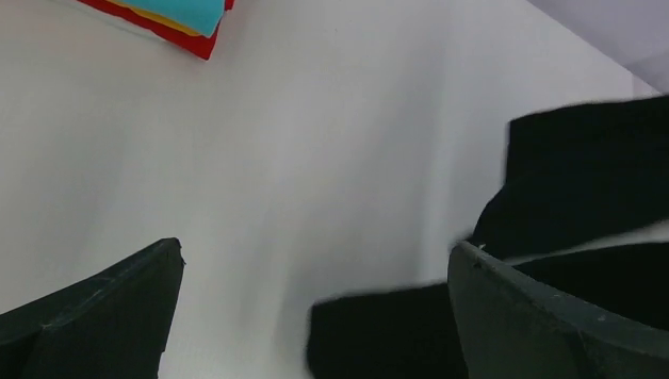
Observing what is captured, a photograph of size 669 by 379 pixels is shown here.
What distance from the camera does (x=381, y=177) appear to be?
0.43m

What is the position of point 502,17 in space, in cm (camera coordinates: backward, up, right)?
(-59.1, 21.7, 21.1)

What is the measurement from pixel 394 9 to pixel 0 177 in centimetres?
40.1

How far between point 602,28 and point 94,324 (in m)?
0.77

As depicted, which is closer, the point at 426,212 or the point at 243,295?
the point at 243,295

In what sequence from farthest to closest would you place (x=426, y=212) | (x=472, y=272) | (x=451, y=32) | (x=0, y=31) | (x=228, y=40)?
(x=451, y=32)
(x=426, y=212)
(x=228, y=40)
(x=0, y=31)
(x=472, y=272)

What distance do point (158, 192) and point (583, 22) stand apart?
634mm

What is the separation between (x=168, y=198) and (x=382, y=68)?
25.3 cm

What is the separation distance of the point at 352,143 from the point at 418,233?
4.11 inches

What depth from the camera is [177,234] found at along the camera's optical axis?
0.33m

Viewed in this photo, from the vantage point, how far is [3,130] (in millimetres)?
291

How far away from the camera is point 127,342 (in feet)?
0.34

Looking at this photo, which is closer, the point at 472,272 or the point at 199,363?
the point at 472,272

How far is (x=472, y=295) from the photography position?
0.414 ft

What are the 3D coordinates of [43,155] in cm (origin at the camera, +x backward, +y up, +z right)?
(-29.8, 2.3, -19.7)

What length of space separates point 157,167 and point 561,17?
60.5 cm

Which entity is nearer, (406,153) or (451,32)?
(406,153)

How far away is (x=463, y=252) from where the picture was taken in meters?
0.14

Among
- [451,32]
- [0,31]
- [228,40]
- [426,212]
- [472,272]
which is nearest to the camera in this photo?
[472,272]

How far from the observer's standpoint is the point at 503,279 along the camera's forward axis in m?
0.11

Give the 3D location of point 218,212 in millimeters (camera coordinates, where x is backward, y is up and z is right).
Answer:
(-347, -17, -88)

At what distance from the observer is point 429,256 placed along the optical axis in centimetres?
43.3

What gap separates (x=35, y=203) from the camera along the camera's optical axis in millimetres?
289
